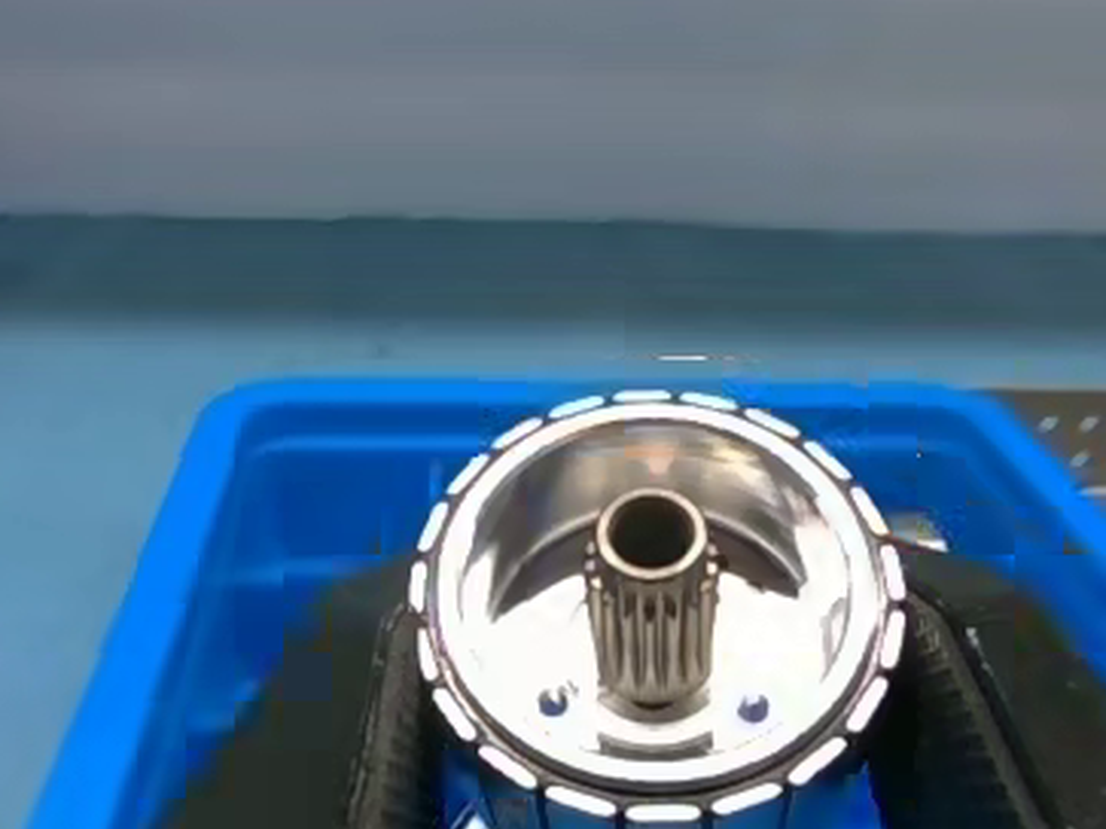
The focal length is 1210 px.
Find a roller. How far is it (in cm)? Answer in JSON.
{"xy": [653, 638], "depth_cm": 7.7}
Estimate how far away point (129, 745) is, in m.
0.196
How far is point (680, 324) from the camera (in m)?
0.563
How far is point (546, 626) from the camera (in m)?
0.085
